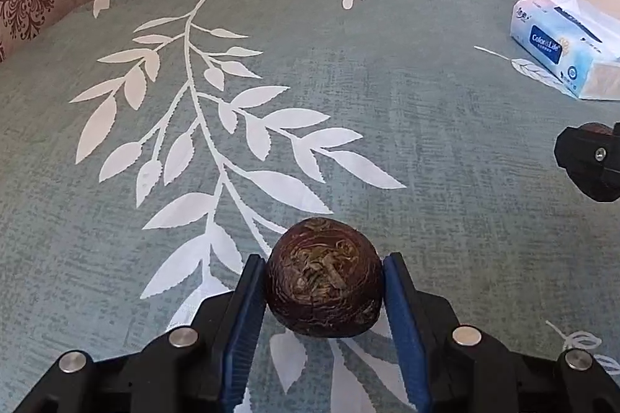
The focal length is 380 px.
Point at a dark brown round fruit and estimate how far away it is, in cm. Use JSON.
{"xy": [323, 284], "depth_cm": 10.4}
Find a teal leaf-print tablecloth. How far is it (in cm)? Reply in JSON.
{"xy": [265, 67], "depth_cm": 25.8}
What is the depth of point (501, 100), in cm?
26.5
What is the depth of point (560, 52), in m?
0.298
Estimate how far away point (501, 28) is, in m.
0.377
